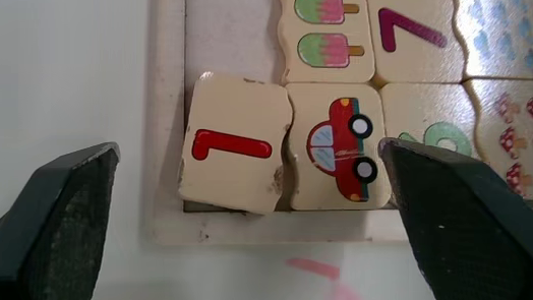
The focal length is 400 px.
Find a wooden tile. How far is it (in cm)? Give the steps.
Location: (239, 117)
Edge pixels: (226, 206), (247, 79)
Size in the image = sqrt((247 - 226)^2 + (206 - 79)^2) = 129 px
Physical size: about 3.5 cm
Distance from the camera = focal length * physical size / size in the image = 400 * 3.5 / 129 = 10.9 cm
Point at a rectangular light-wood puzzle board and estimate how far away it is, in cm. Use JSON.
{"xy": [230, 0], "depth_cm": 12.2}
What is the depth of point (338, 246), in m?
0.11
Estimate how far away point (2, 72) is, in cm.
11.3
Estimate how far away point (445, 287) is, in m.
0.08
